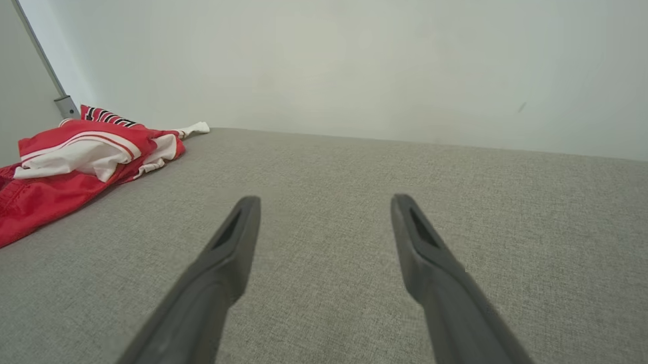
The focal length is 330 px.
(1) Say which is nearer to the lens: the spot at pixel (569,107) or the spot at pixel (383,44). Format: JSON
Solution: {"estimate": "spot at pixel (569,107)"}
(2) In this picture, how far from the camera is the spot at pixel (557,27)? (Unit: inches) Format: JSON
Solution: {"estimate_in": 15.4}
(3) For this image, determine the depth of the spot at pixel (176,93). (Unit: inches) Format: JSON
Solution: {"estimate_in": 31.1}
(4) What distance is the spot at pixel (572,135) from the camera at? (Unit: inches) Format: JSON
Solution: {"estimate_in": 17.3}
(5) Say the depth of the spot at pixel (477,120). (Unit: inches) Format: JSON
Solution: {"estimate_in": 19.4}
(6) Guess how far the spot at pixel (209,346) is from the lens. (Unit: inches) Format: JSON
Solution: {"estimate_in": 2.7}
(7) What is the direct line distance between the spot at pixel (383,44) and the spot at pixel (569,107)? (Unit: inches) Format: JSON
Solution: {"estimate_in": 10.9}
